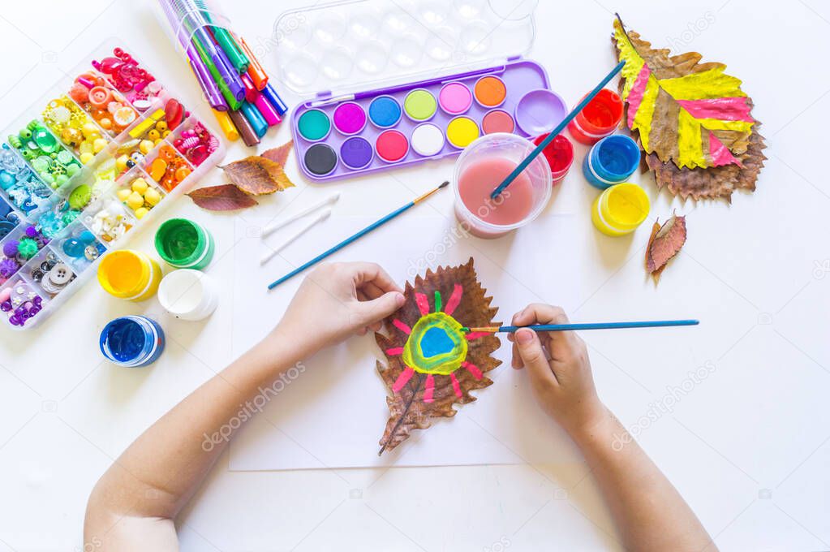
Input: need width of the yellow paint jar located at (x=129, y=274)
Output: 3.6 cm
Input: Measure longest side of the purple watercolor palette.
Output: 21.5 cm
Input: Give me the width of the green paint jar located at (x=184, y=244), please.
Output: 3.7 cm
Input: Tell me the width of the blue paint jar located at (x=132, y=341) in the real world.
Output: 3.8 cm
